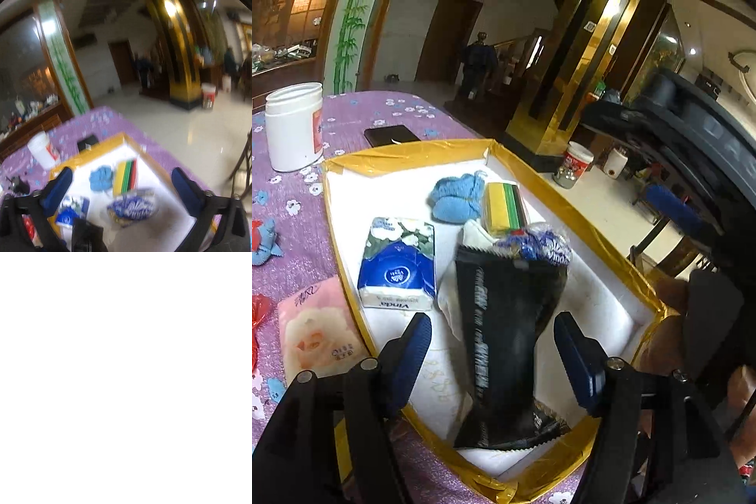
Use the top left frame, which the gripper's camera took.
the box near (99, 147) further than 5.5 in from cam Answer: Yes.
What depth would a depth sensor at the camera report for the wrapper near (134, 207)? Answer in inches. Answer: Around 5.7 in.
Estimate depth: the blue cloth near (102, 178). Answer in inches. Answer: Around 8.6 in.
Check whether pixel (203, 211) lies at a greater depth than pixel (137, 221). Answer: No.
Estimate depth: pixel (174, 126). Answer in inches. Answer: Around 65.0 in.
